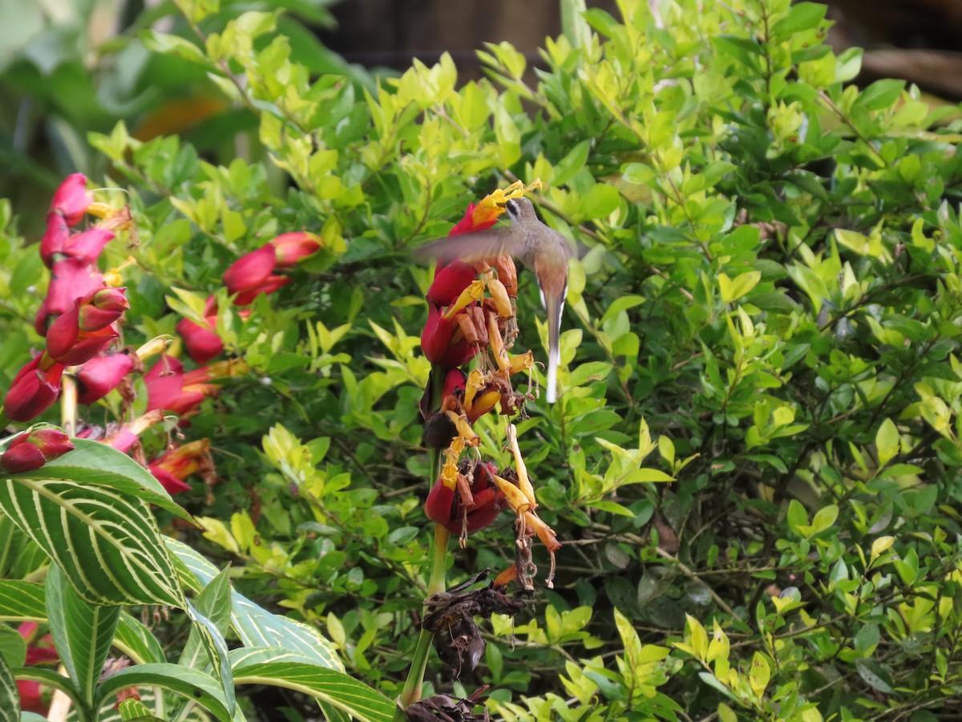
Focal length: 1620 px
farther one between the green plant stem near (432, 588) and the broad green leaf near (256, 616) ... broad green leaf
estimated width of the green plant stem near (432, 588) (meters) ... 0.010
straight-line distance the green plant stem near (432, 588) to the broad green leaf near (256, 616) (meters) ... 0.266
